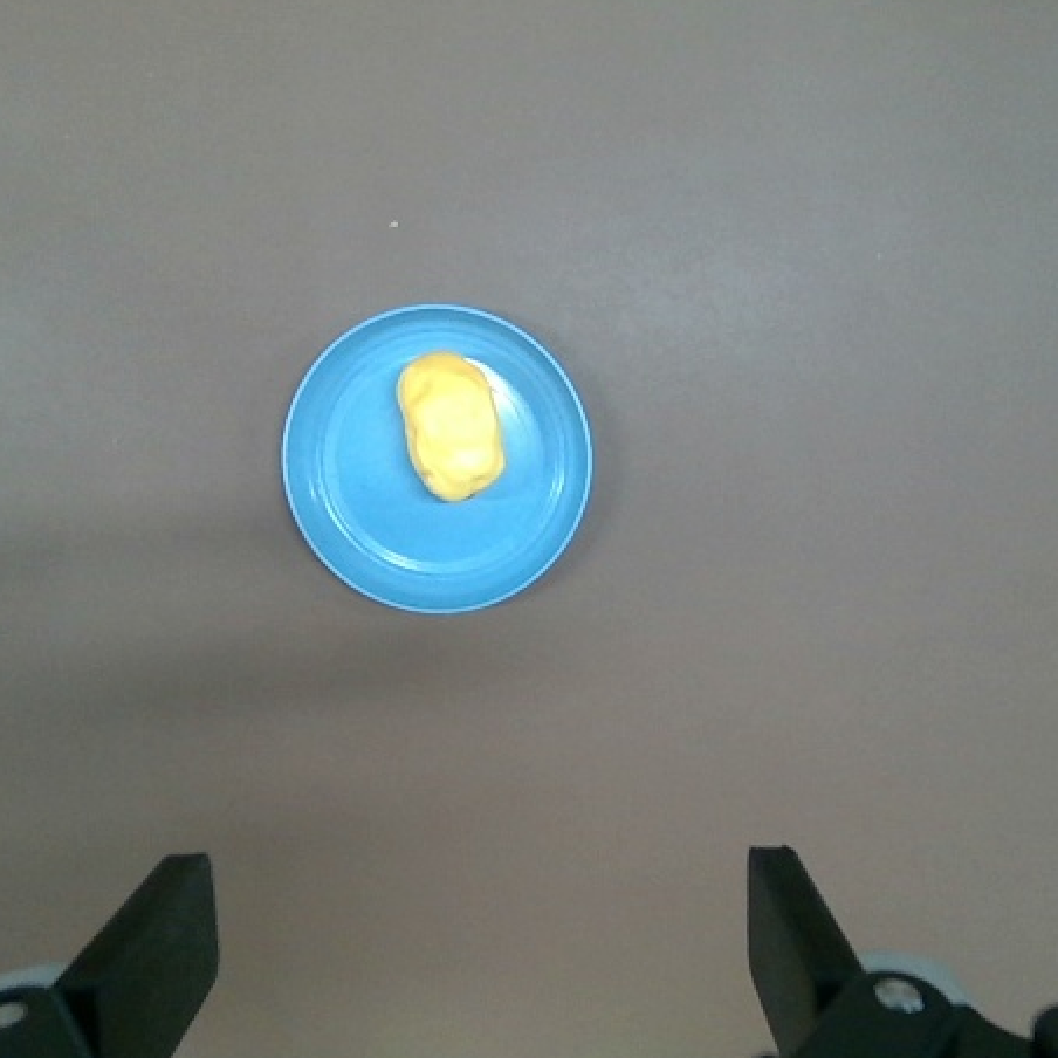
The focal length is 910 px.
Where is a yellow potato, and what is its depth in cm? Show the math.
Location: (445, 396)
Opposite edges: (437, 354), (465, 497)
Apparent size = sqrt((465 - 437)^2 + (497 - 354)^2) = 146 px
True size: about 8.9 cm
Depth = focal length * true size / apparent size = 910 * 8.9 / 146 = 55.5 cm
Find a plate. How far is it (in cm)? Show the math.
Location: (420, 553)
Opposite edges: (284, 458), (591, 458)
Apparent size = 591 - 284 = 307 px
True size: about 19.7 cm
Depth = focal length * true size / apparent size = 910 * 19.7 / 307 = 58.4 cm
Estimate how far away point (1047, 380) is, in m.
0.60
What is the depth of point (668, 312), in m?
0.59
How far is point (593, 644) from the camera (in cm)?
62.6
